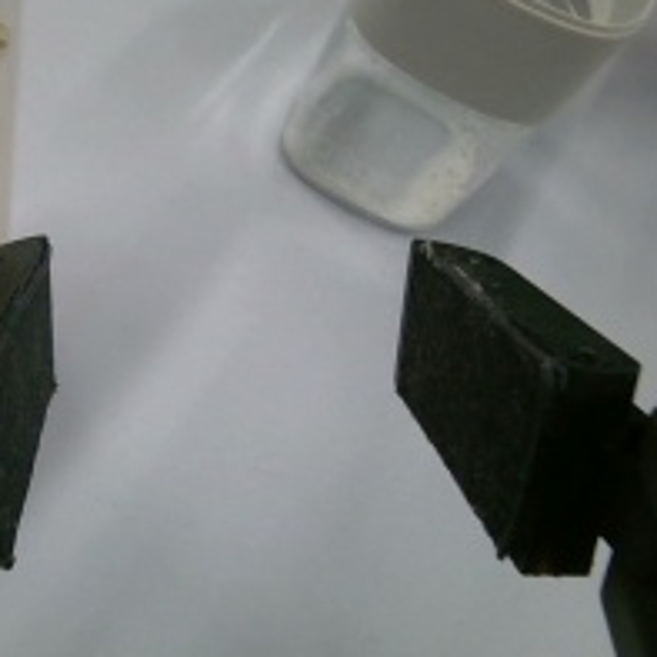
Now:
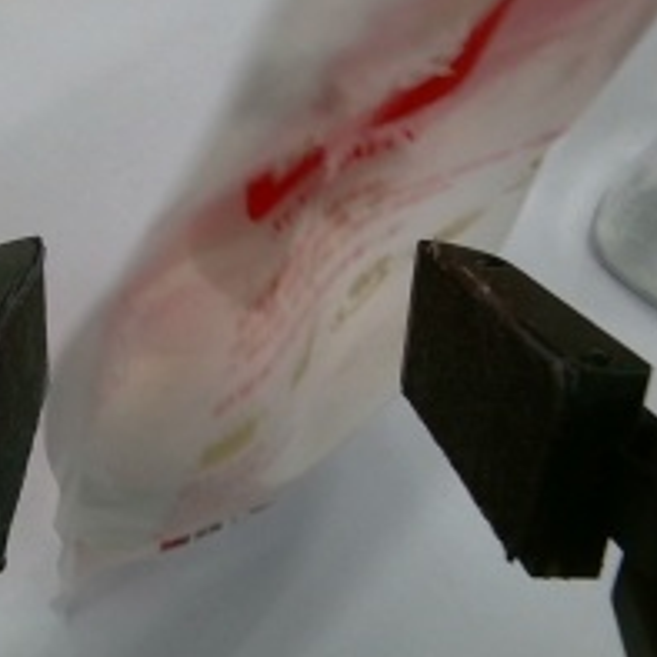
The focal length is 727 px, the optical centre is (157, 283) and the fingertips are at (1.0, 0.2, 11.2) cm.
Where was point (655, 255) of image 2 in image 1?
[341, 156]
